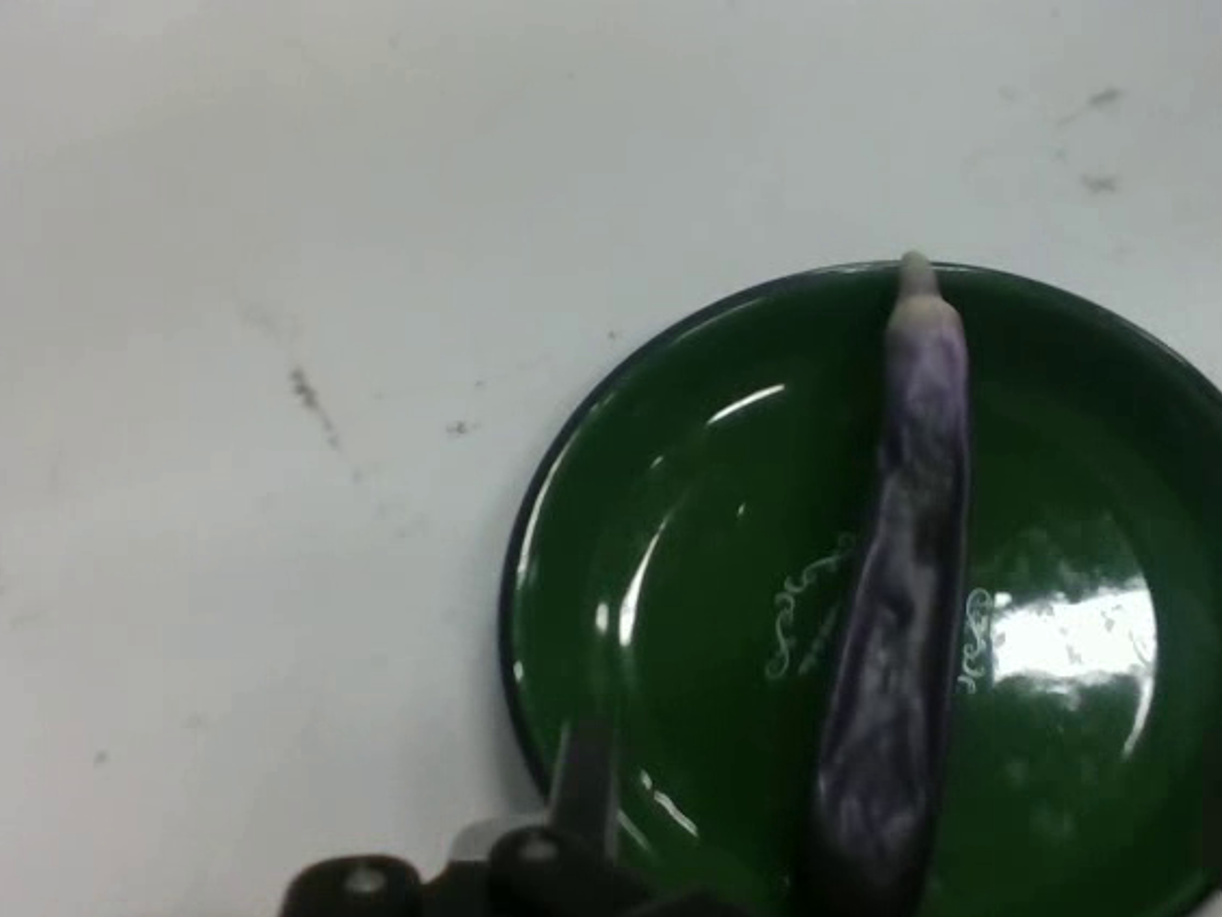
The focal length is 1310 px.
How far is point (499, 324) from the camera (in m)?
0.470
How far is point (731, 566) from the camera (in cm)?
41.2
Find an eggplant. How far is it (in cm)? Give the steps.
Pixel: (882, 746)
Edge pixels: (852, 598), (961, 616)
Span in pixels = sqrt((961 - 852)^2 + (616 - 598)^2) = 110 px
Real span ≈ 3.0 cm
Depth = focal length * real span / span in pixels = 1310 * 3.0 / 110 = 35.7 cm
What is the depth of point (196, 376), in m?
0.476
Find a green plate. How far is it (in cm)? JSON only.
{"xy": [1142, 601], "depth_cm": 38.7}
